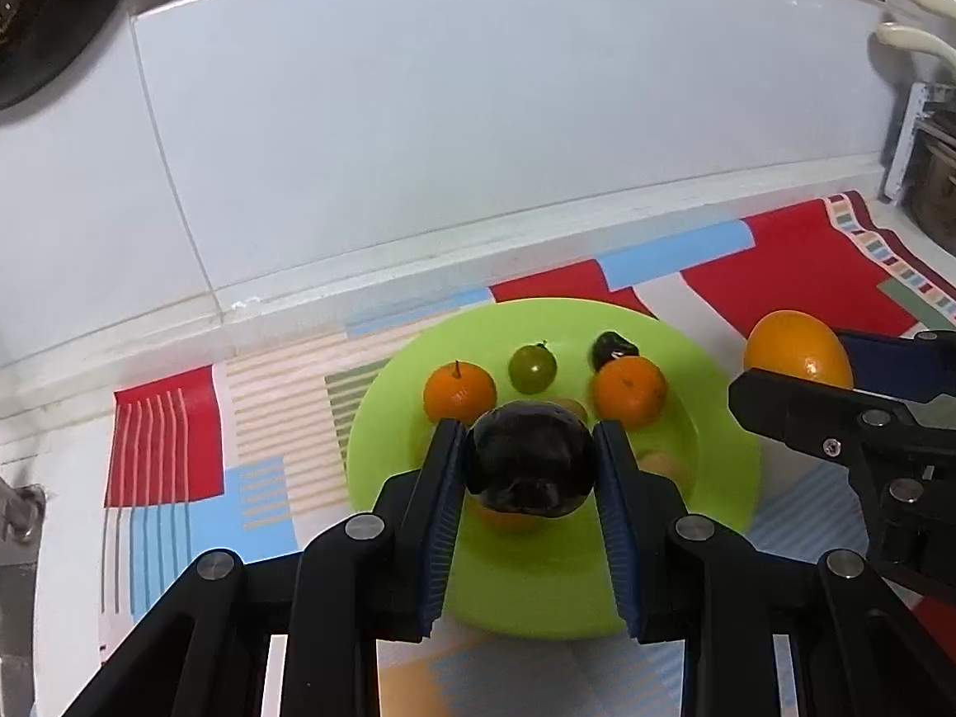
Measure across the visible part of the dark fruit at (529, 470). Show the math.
Physical size ≈ 2.5 cm
Endpoints: (525, 513), (538, 402)
Size in the image = √((538 − 525)² + (513 − 402)²) = 112 px
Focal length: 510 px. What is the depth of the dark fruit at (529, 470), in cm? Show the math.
Distance = focal length × physical size ÷ size in the image = 510 × 2.5 ÷ 112 = 11.4 cm
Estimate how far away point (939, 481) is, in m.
0.07
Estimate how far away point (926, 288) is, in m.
0.38
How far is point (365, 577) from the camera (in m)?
0.07
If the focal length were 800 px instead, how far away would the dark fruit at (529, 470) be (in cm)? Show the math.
Distance = focal length × physical size ÷ size in the image = 800 × 2.5 ÷ 112 = 17.9 cm
